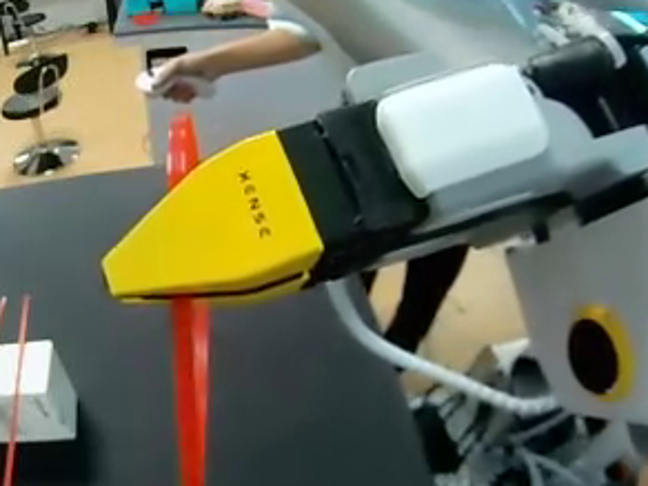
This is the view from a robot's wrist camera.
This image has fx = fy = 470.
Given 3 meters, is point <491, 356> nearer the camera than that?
yes
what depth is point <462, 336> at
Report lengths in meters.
approximately 1.69 meters
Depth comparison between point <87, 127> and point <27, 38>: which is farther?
point <27, 38>
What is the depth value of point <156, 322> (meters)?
approximately 0.57 meters
